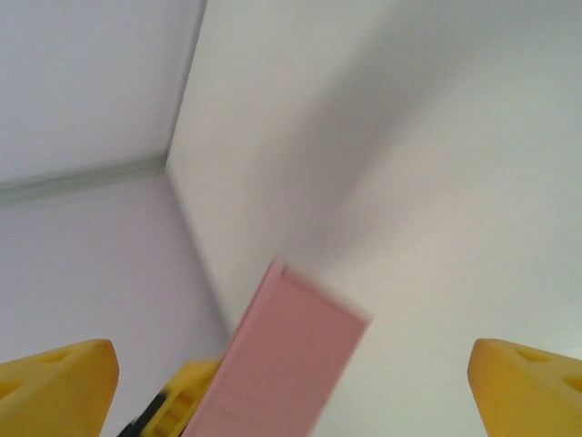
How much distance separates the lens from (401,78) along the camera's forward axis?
0.840ft

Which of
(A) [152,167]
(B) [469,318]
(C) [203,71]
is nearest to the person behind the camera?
(B) [469,318]

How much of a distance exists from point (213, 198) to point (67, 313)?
40.4 centimetres

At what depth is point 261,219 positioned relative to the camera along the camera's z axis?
0.523 m

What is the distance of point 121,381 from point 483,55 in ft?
2.747

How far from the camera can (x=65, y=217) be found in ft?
2.586

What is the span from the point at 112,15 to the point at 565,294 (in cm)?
57.2

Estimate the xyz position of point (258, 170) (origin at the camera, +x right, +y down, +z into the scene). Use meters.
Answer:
(-0.046, -0.064, 0.484)

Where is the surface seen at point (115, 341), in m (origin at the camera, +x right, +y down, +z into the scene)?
(-0.380, 0.266, 0.758)

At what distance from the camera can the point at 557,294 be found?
20.9 cm

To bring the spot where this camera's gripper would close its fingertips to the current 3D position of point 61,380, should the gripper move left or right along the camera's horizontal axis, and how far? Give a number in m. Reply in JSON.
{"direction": "left", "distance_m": 0.048}

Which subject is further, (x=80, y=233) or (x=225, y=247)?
(x=80, y=233)

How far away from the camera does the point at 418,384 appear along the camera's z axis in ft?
1.107

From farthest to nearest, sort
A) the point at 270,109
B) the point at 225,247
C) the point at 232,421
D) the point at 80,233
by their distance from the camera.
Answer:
the point at 80,233
the point at 225,247
the point at 270,109
the point at 232,421

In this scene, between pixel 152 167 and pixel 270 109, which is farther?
pixel 152 167

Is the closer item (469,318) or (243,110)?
(469,318)

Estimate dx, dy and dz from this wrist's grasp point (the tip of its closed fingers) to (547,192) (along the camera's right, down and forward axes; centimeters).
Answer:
(14.3, -5.0, 10.4)

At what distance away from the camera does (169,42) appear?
561 mm

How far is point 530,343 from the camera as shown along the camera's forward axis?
0.761ft

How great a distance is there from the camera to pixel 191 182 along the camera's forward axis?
759 mm

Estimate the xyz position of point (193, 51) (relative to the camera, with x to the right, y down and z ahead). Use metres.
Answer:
(-0.162, -0.272, 0.578)

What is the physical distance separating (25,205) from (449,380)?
86.5 cm

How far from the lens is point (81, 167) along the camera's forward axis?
0.783m

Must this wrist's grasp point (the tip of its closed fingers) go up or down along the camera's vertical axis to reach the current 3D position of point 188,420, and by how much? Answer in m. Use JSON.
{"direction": "down", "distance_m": 0.089}

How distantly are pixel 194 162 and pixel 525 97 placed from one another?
609 millimetres

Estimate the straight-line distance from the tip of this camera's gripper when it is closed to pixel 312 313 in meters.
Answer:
0.047

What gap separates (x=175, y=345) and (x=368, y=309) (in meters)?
0.589
